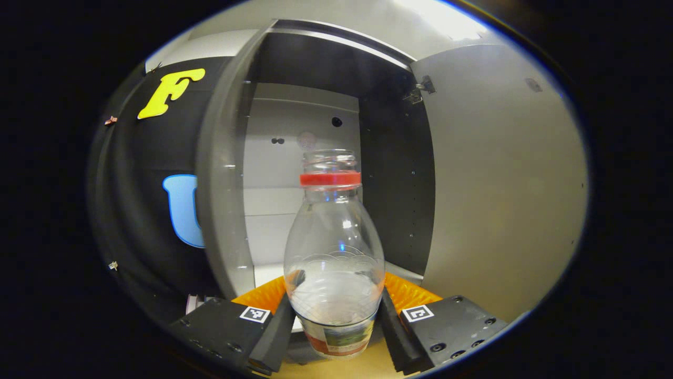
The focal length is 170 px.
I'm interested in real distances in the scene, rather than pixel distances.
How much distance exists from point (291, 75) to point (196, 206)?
1.910 feet

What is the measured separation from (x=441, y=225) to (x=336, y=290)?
0.965 ft

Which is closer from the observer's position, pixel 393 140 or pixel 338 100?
pixel 393 140

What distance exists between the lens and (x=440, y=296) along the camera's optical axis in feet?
0.809

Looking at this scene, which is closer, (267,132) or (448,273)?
(448,273)

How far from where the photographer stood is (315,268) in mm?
81

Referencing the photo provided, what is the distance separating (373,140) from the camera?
494 mm

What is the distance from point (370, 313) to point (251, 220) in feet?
1.317

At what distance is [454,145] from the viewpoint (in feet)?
0.801

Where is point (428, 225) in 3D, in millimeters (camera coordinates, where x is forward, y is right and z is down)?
(321, 206, 84)

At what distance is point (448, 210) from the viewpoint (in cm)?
26.6

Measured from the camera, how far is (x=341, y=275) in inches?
3.17

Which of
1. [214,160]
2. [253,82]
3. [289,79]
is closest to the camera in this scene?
[214,160]

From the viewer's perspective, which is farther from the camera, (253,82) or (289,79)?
(289,79)

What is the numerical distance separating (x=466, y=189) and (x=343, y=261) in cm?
27.7

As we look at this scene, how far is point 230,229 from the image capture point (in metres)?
0.181

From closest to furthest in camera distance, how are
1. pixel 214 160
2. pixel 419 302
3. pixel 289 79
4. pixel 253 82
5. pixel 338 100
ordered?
pixel 419 302
pixel 214 160
pixel 253 82
pixel 289 79
pixel 338 100

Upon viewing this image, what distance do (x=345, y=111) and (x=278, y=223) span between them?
0.473 metres

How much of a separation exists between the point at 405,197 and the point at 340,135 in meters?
0.305

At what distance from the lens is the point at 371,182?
0.512 m

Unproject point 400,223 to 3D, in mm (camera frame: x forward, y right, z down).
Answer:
(402, 172, 95)

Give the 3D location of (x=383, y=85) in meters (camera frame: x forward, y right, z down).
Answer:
(0.408, 0.151, -0.371)

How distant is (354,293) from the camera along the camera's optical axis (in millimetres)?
79
